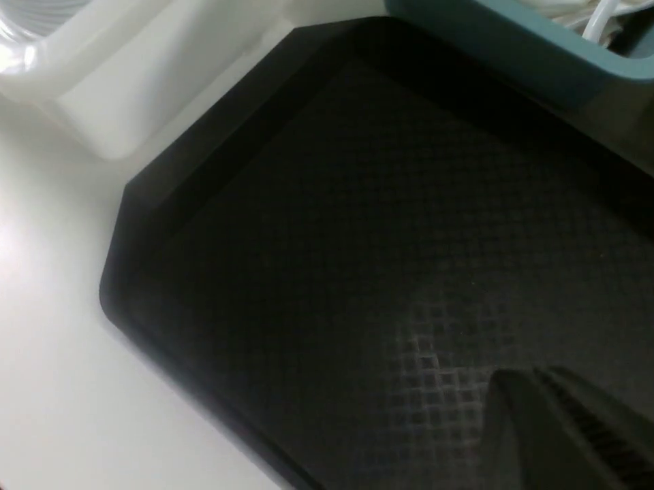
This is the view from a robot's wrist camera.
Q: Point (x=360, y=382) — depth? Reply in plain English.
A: Measured from the camera, point (x=360, y=382) is 14.9 in away.
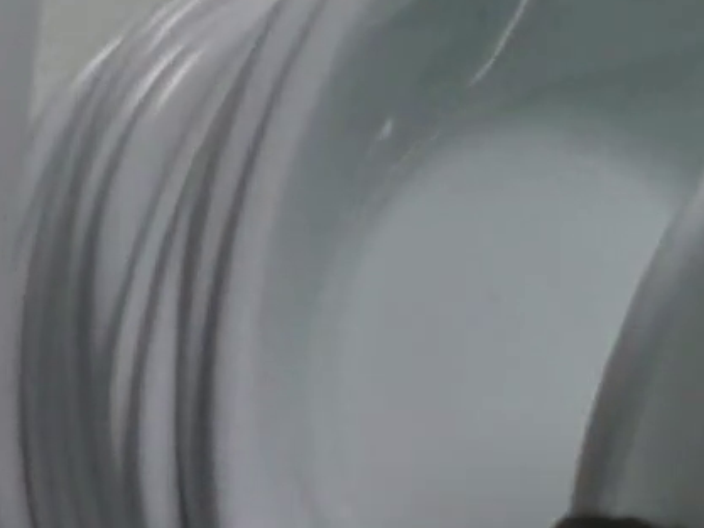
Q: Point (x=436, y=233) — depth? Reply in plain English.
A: Measured from the camera, point (x=436, y=233) is 8.3 in away.
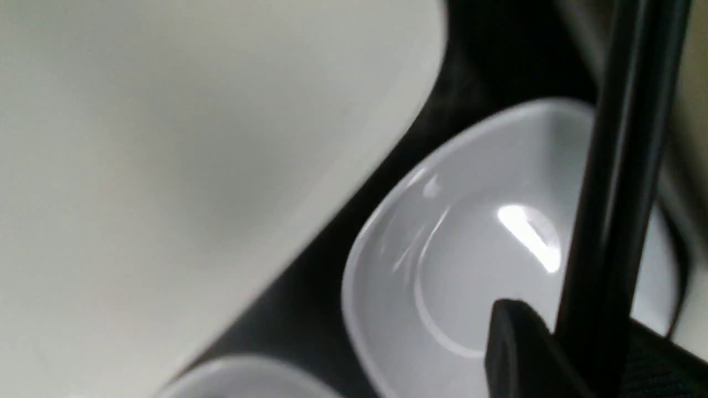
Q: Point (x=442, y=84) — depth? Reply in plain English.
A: Measured from the camera, point (x=442, y=84) is 8.3 in away.
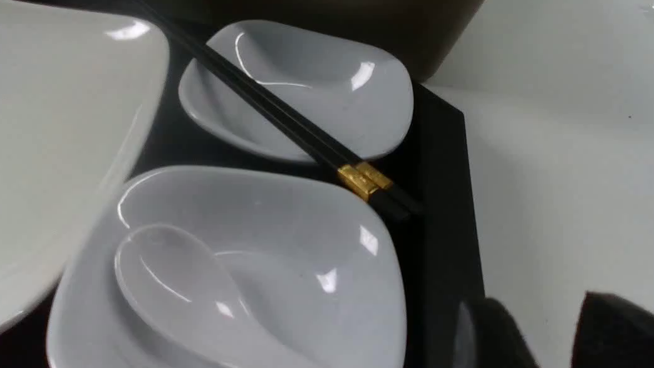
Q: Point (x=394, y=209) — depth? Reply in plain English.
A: Measured from the camera, point (x=394, y=209) is 9.2 in away.
